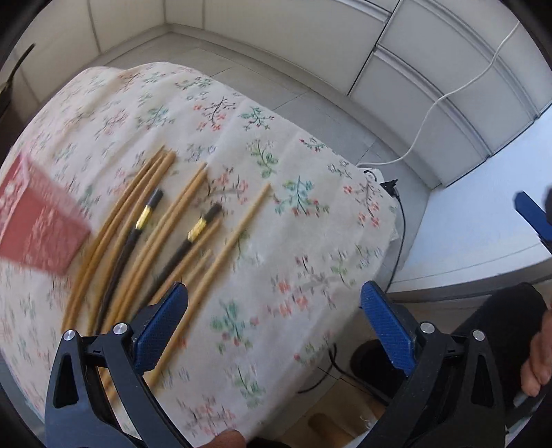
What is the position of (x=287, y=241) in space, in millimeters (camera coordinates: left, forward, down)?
(-10, 185, 14)

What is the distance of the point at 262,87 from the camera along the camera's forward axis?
0.620m

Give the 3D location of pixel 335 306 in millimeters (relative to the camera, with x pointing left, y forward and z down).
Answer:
(-52, 173, 71)

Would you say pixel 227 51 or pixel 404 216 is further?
pixel 227 51

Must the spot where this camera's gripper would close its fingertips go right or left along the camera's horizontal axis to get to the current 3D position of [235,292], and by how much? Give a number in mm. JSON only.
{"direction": "left", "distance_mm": 32}

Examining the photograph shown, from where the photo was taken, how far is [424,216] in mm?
554

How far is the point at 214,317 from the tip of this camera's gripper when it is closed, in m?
0.067

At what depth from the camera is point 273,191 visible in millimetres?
198

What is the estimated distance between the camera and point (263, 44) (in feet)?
1.835

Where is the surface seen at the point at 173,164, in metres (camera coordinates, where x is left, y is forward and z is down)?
(0.102, 0.188, -0.060)

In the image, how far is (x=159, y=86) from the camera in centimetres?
21.9

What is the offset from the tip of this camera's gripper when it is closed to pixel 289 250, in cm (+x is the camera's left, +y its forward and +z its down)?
(-1.2, 5.2, -1.3)

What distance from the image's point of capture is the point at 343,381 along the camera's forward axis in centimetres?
37.9

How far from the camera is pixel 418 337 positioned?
0.197ft

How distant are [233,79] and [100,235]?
702 mm

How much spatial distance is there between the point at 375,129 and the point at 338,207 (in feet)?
1.878

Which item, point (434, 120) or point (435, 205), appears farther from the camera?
point (435, 205)

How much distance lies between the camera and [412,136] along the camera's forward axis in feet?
1.617

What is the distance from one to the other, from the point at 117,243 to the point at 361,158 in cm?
62.5

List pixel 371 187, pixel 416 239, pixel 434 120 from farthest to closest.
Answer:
pixel 416 239
pixel 434 120
pixel 371 187

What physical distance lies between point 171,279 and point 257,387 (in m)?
0.116

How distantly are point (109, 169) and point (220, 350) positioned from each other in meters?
0.214

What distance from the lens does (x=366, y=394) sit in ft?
1.207

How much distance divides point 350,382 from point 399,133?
0.694m

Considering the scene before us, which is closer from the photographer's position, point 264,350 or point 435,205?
point 264,350

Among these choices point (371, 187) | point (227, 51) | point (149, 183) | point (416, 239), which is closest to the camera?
point (149, 183)

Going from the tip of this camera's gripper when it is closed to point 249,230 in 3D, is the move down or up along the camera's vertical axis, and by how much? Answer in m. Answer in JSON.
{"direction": "up", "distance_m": 0.031}
